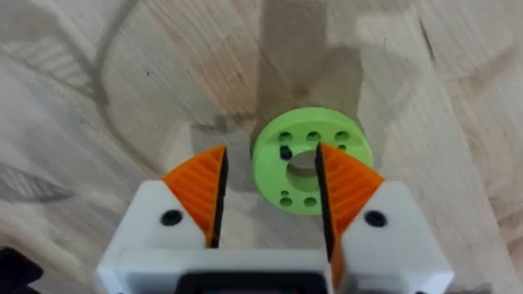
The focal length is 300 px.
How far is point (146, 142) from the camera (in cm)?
23.1
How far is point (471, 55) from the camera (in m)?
0.20
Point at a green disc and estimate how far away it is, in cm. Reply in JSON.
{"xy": [307, 126], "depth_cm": 19.9}
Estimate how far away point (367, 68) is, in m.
0.20
